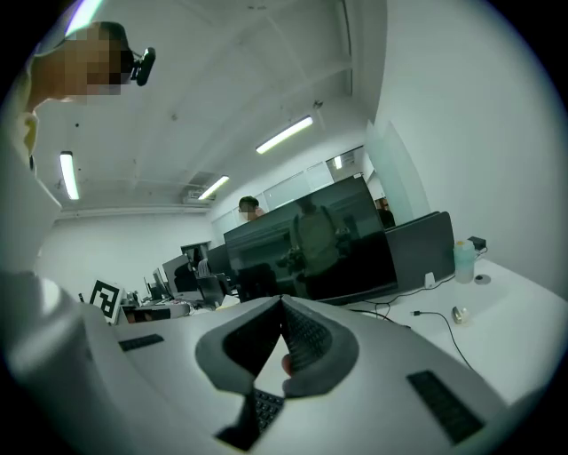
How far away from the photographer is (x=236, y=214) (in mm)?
3933

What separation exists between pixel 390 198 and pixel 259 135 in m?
3.235

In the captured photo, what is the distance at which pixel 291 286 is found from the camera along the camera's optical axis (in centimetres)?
44.4

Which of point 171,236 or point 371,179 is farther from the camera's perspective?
point 171,236

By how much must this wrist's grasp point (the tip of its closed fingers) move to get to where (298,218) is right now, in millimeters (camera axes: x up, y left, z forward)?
(95, -66, 334)

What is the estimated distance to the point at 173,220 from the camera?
3.580 m

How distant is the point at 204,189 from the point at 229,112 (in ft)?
8.093

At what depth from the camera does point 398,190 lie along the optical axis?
5.665ft

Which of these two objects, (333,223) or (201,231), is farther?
(201,231)

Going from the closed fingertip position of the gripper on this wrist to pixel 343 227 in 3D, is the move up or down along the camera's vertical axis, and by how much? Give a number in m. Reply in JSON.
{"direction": "up", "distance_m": 0.064}

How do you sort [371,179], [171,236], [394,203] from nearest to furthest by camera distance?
1. [394,203]
2. [371,179]
3. [171,236]

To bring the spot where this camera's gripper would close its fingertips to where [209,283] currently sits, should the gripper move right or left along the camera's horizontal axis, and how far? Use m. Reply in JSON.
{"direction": "left", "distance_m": 0.515}

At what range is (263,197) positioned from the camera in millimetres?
3444

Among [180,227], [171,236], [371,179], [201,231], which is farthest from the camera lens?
[201,231]

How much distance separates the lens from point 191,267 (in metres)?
0.752

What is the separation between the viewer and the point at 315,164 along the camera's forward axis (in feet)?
8.987

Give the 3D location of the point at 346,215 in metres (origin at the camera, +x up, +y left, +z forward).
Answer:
(0.045, -0.195, 0.372)

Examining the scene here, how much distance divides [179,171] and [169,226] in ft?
5.544

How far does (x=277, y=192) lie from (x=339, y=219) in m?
3.025

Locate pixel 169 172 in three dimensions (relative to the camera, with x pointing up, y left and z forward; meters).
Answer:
(1.521, 2.907, 2.751)

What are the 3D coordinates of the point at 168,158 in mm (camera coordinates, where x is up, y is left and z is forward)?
(1654, 2580, 2303)

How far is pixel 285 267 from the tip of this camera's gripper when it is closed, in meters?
0.359

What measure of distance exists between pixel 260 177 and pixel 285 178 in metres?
0.724

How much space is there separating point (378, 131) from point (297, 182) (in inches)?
75.21

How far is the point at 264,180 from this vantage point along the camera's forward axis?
3353mm

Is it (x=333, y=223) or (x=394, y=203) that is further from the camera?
(x=394, y=203)

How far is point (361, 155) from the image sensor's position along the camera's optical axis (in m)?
2.567
